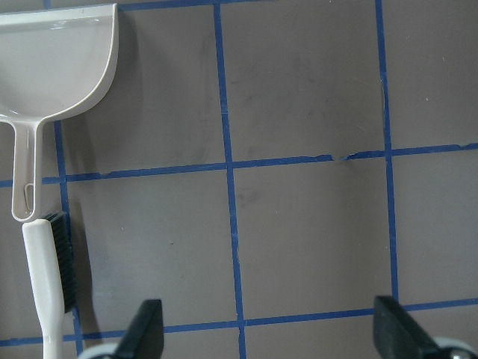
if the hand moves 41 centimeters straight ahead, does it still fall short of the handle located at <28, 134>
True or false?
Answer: False
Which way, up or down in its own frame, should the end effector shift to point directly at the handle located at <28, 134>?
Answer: It's up.
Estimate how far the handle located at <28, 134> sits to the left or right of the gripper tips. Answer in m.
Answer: Best guess: 0.291 meters to the left.
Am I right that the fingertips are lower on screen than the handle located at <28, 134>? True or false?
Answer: True.
